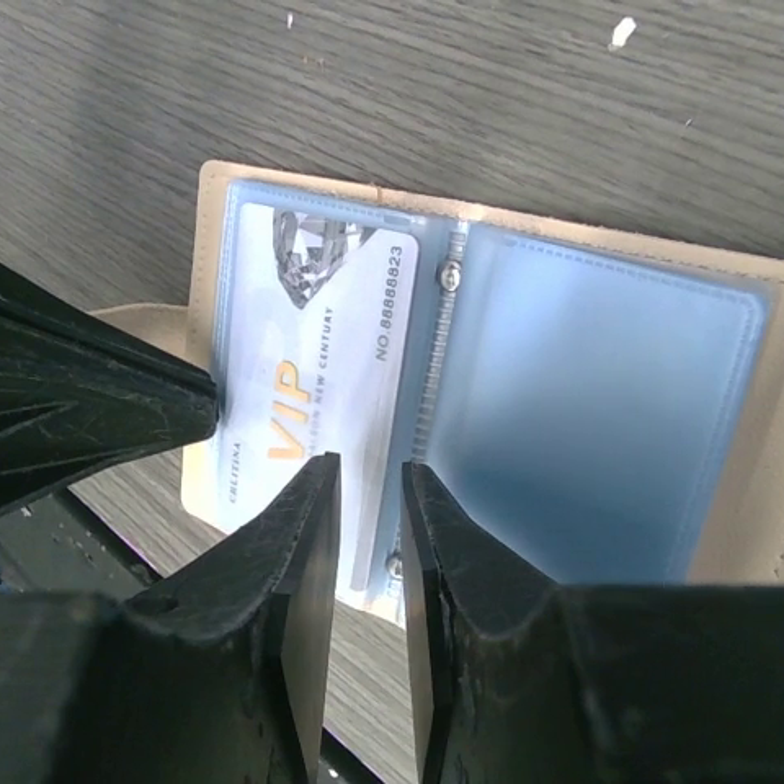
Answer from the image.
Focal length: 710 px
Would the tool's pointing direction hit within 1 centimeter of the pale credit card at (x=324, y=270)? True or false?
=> false
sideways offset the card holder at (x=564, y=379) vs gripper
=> right by 3.9 centimeters
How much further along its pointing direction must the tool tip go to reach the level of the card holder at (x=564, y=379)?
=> 0.8 centimeters
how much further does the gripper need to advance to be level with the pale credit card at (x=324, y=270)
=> 4.4 centimeters
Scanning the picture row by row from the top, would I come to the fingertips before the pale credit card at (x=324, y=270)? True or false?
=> false
